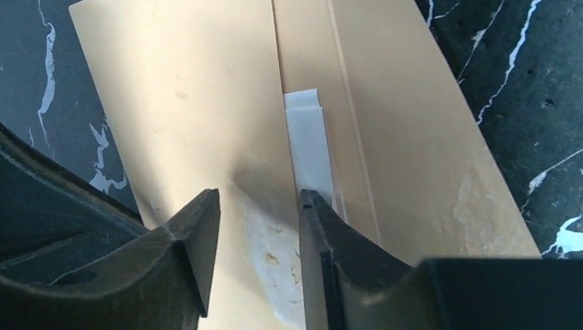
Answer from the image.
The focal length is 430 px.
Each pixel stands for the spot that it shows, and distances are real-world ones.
Euclidean the point at column 225, row 13–the point at column 419, row 71: 0.065 m
the point at column 383, row 101 z-depth: 0.128 m
the point at column 311, row 134 camera distance: 0.141 m
nearest to cam (the point at column 225, row 13|the point at column 72, row 21): the point at column 225, row 13
deeper of the point at column 137, row 134 and the point at column 419, row 71: the point at column 137, row 134
